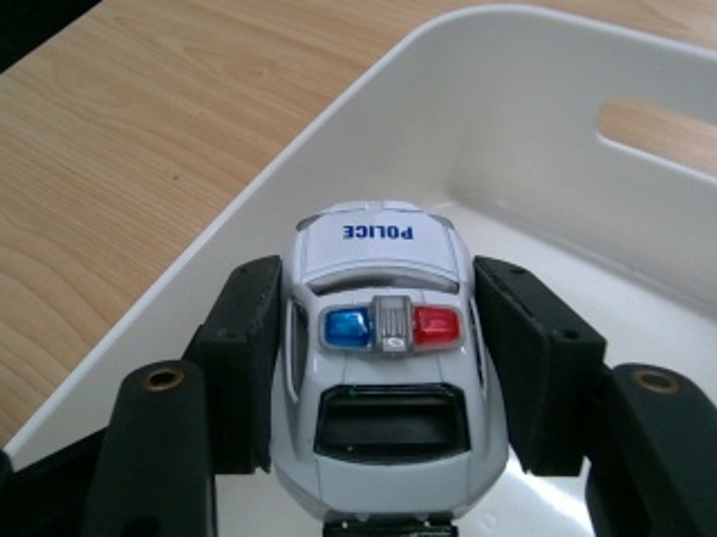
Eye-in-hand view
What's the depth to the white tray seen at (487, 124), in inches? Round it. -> About 8in from the camera.
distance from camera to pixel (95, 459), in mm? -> The camera is 65mm from pixel (95, 459).
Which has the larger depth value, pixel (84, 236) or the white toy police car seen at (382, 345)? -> My answer is pixel (84, 236).
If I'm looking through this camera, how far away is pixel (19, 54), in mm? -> Estimated at 917mm.
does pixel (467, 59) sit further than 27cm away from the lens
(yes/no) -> No.
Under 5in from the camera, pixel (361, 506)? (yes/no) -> Yes.
